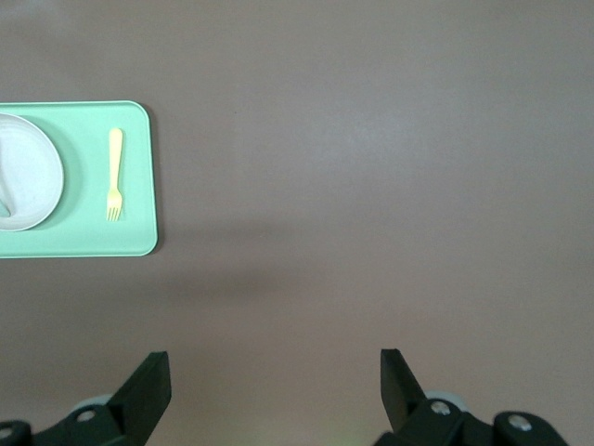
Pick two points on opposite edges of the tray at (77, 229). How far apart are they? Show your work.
Actual span ≈ 26.5 cm
Edge pixels: (76, 102), (79, 255)
Span in pixels = √((79 - 76)² + (255 - 102)²) = 153 px
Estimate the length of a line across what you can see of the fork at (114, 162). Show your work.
Actual span ≈ 15.8 cm
Edge pixels: (114, 128), (114, 220)
Span in pixels = 220 - 128 = 92 px
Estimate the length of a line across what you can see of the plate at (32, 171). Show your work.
Actual span ≈ 17.7 cm
Edge pixels: (32, 123), (32, 227)
Span in pixels = 227 - 123 = 104 px
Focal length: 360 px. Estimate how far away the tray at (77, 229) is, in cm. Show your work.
Depth = focal length × actual span / span in pixels = 360 × 26.5 / 153 = 62.4 cm
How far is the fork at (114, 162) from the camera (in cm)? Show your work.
Depth = focal length × actual span / span in pixels = 360 × 15.8 / 92 = 61.8 cm
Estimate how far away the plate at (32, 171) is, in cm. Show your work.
Depth = focal length × actual span / span in pixels = 360 × 17.7 / 104 = 61.3 cm
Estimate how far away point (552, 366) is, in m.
0.67
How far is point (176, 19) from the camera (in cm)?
58.8
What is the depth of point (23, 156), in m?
0.61
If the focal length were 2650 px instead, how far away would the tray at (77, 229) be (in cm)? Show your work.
Depth = focal length × actual span / span in pixels = 2650 × 26.5 / 153 = 459.0 cm
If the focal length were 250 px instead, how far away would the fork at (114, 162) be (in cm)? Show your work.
Depth = focal length × actual span / span in pixels = 250 × 15.8 / 92 = 42.9 cm
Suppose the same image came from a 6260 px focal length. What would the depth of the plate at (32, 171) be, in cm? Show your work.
Depth = focal length × actual span / span in pixels = 6260 × 17.7 / 104 = 1065.4 cm
